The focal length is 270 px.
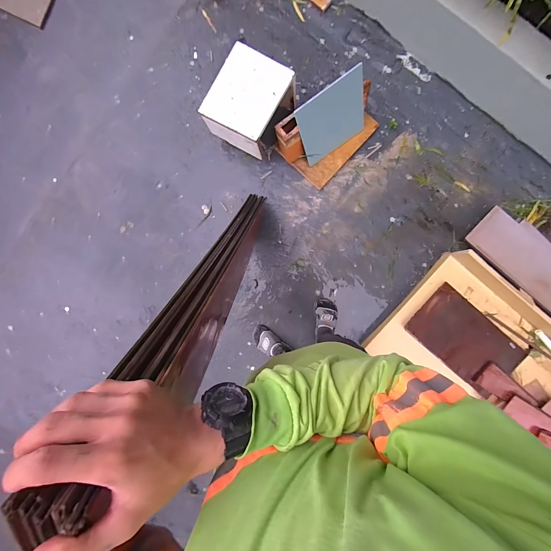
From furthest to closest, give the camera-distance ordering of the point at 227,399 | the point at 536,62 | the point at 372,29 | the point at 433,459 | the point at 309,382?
1. the point at 372,29
2. the point at 536,62
3. the point at 309,382
4. the point at 227,399
5. the point at 433,459

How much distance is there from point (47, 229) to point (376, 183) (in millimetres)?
1658

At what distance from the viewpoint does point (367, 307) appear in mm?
1308

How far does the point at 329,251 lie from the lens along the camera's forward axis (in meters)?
1.30

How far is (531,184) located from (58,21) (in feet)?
7.63

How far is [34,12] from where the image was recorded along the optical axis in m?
1.27

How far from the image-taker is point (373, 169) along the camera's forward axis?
127.0cm

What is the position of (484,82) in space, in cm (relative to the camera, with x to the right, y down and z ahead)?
(90.0, -83.2, 115.8)

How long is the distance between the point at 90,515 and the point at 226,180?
129.8cm

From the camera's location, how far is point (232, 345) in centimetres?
136.4

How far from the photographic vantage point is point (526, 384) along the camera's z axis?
48.34 inches

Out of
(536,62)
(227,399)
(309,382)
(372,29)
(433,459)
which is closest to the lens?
(433,459)

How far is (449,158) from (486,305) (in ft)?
2.26

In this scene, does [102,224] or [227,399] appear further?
[102,224]

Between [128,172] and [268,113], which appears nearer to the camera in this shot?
[268,113]

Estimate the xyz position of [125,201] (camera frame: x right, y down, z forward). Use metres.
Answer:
(-0.758, -0.374, 1.361)

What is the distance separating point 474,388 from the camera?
1197mm

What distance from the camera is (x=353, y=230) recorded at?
4.225ft

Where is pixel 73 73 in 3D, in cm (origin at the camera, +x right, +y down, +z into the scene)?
(-96.7, -96.5, 128.6)

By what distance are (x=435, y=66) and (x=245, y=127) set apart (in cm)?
97.1

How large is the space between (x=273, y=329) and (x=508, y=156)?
133.6 centimetres

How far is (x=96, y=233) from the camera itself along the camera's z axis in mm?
1370

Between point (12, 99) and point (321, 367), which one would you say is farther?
point (12, 99)
